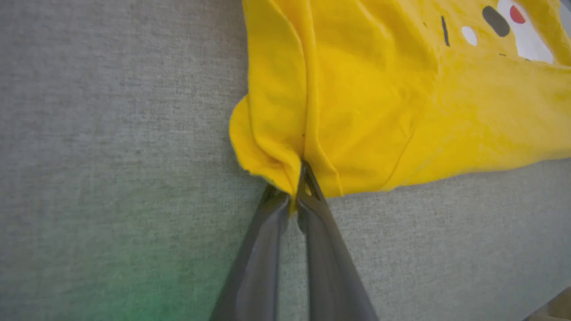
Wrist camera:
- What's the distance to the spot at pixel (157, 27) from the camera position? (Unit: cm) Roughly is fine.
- 9 centimeters
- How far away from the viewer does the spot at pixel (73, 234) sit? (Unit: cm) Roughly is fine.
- 7 centimeters
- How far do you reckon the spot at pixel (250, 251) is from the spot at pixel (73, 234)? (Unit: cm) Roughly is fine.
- 6 centimeters
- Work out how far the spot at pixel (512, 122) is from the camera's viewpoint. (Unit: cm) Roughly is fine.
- 14 centimeters
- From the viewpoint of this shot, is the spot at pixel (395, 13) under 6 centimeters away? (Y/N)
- N
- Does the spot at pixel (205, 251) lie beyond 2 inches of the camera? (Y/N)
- Y
